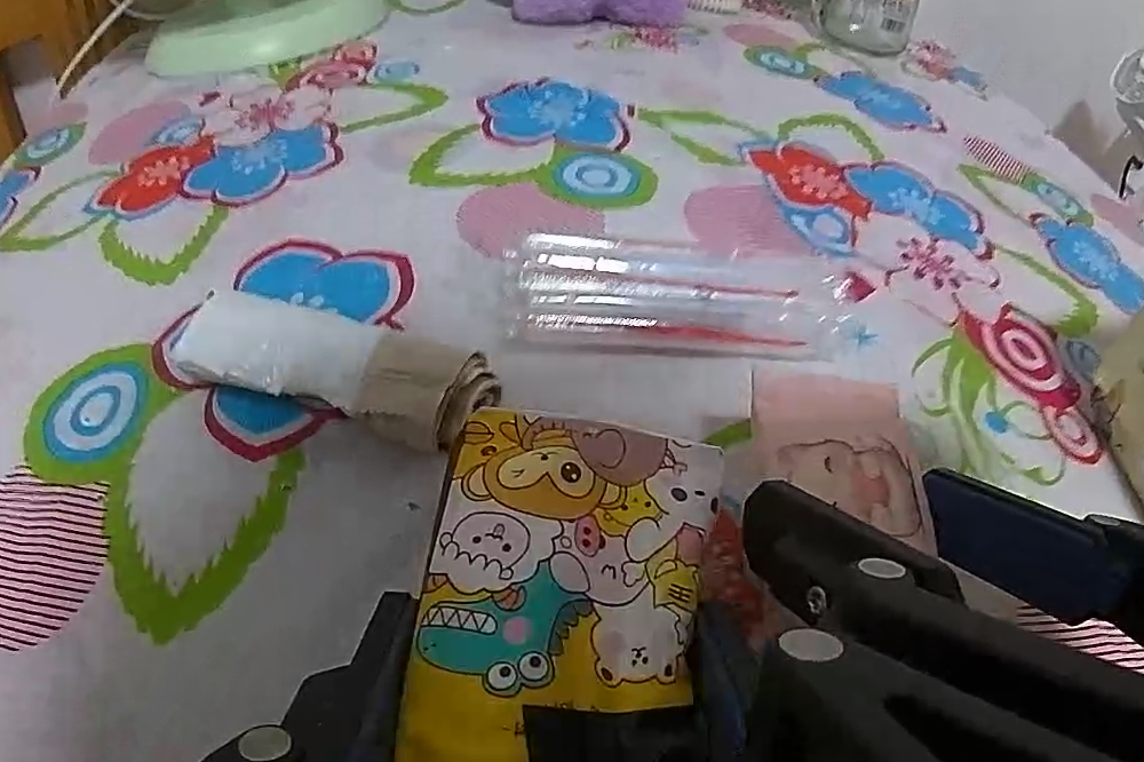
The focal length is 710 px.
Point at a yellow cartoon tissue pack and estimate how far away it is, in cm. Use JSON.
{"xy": [550, 691], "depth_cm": 10.3}
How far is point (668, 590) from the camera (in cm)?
11.5
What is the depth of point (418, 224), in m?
0.249
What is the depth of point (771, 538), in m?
0.121
